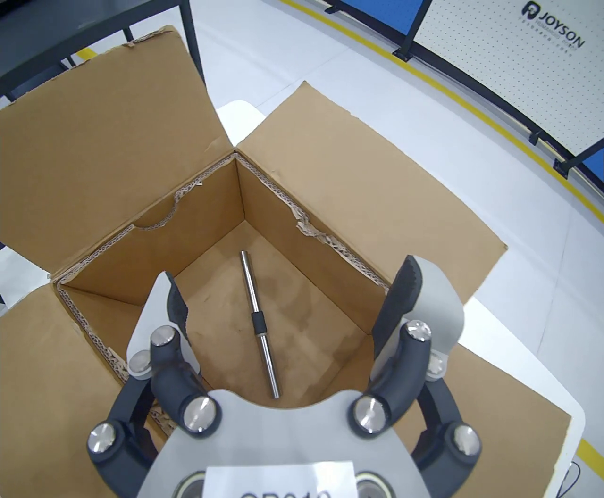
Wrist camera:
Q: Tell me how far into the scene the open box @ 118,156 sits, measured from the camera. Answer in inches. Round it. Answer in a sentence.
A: Relative to the camera, the open box @ 118,156 sits at a depth of 8 inches.
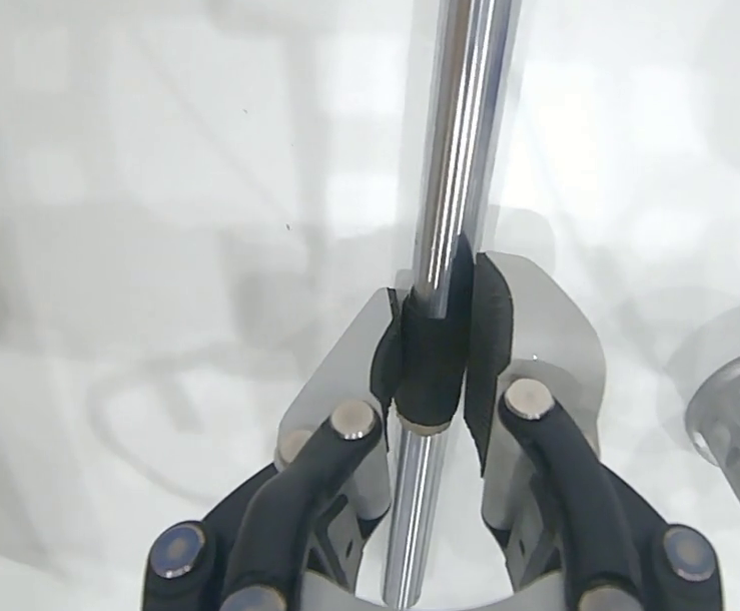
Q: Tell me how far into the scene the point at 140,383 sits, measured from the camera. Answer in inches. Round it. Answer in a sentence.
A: Relative to the camera, the point at 140,383 sits at a depth of 7 inches.
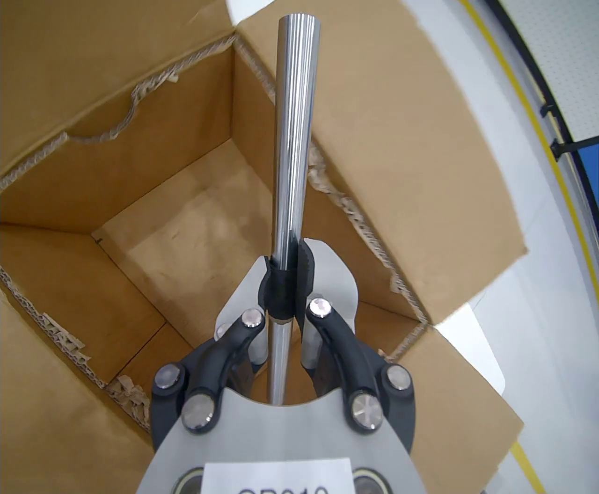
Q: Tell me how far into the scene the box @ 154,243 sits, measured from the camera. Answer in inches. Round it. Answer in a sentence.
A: Relative to the camera, the box @ 154,243 sits at a depth of 11 inches.
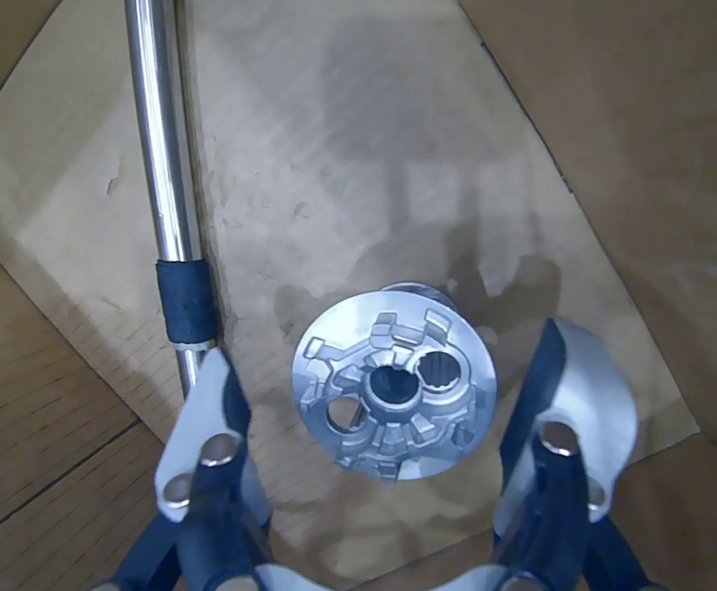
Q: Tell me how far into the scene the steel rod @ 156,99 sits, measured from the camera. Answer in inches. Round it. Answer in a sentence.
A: Relative to the camera, the steel rod @ 156,99 sits at a depth of 6 inches.
